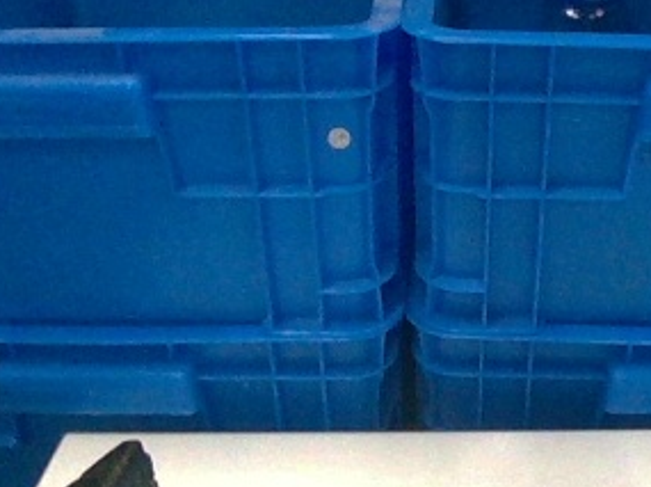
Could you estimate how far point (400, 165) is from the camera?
18.06 inches

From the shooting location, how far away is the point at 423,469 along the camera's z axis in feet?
1.499

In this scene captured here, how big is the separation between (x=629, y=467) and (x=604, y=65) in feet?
0.656

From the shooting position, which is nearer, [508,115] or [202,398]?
[508,115]

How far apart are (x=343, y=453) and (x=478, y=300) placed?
0.105 metres

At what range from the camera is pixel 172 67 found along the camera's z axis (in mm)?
410

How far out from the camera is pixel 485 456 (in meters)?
0.461

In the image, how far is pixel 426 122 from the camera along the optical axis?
0.428m

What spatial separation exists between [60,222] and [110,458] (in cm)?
37.2

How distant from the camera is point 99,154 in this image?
43.7 cm

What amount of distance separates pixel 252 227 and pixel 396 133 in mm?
82

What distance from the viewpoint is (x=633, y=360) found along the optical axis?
0.466 m

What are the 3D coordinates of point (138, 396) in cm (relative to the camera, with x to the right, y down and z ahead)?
(-9.5, 7.9, 49.0)

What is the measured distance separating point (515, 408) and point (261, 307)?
14.7 centimetres

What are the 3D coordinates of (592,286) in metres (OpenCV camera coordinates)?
(0.134, 0.022, 0.450)

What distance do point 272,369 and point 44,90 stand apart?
17.5 cm

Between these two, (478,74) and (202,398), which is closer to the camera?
(478,74)

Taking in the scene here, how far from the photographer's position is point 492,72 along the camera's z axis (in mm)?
397

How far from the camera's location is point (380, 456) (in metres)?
0.469

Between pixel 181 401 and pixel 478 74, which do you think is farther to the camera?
pixel 181 401

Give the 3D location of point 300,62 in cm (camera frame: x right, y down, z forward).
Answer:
(-1.0, -7.7, 39.9)
